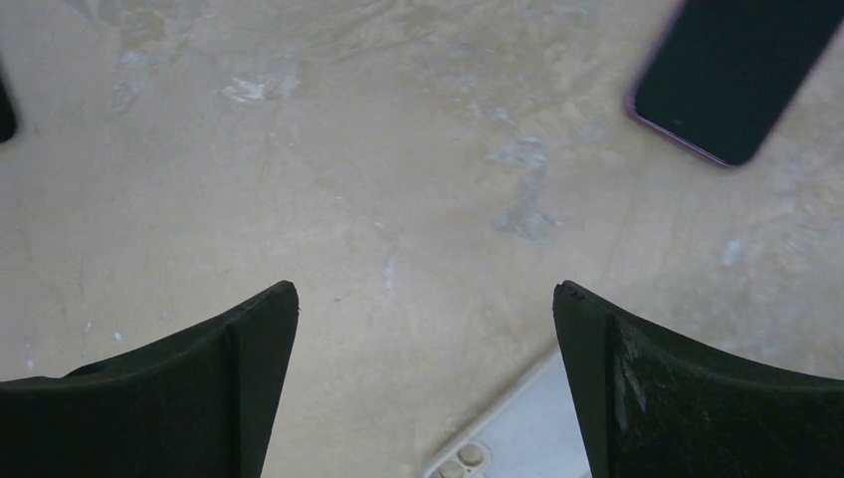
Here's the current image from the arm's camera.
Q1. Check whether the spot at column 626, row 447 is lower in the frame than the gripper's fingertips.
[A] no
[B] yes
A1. B

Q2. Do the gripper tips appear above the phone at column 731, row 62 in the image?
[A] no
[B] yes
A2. A

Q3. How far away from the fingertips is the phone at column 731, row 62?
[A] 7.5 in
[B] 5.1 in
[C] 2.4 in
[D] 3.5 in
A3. A

